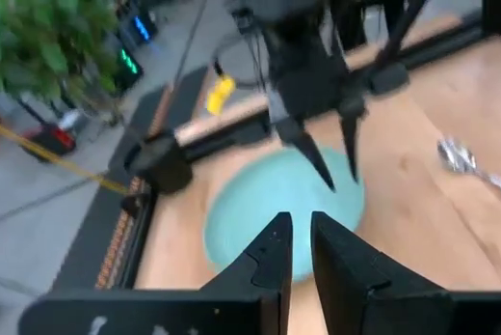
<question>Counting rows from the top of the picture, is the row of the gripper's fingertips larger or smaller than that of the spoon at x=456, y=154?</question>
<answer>larger</answer>
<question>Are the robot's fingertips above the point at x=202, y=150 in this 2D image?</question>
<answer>no</answer>
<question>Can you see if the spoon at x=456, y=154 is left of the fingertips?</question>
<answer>no</answer>
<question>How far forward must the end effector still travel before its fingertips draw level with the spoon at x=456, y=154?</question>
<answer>~300 mm</answer>
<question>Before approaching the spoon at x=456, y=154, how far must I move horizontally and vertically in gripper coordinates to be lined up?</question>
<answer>233 mm to the right, 57 mm down</answer>
